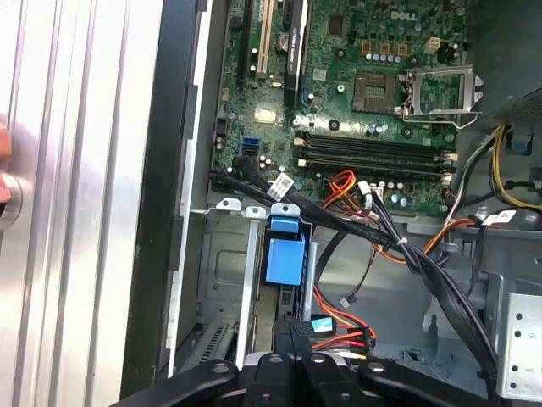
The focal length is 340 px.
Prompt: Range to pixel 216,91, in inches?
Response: Pixel 216,91 sits about 13.3 inches away.

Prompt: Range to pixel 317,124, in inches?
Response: Pixel 317,124 sits about 13.6 inches away.

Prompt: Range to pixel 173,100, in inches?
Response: Pixel 173,100 sits about 7.4 inches away.

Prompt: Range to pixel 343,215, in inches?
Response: Pixel 343,215 sits about 11.5 inches away.

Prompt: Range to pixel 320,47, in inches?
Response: Pixel 320,47 sits about 13.7 inches away.

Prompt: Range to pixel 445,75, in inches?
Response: Pixel 445,75 sits about 13.5 inches away.

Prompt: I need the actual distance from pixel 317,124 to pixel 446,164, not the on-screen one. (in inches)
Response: approx 5.3 inches

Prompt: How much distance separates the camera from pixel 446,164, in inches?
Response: 12.9 inches, roughly.

